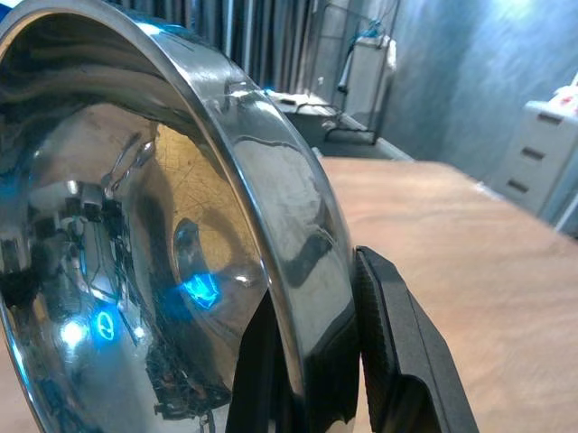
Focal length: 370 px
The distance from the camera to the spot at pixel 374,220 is 0.433 metres.
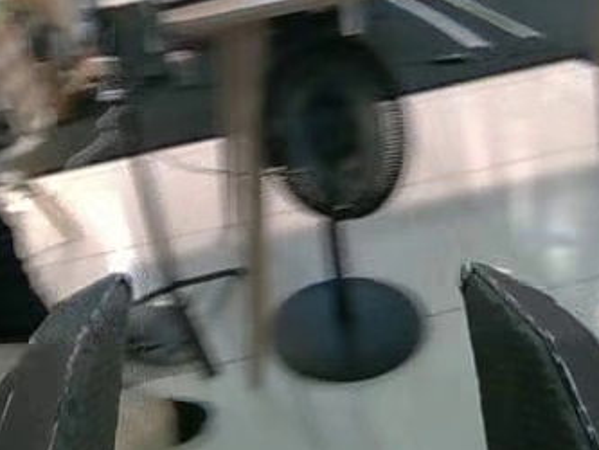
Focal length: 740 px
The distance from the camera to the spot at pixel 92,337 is 0.088 metres.
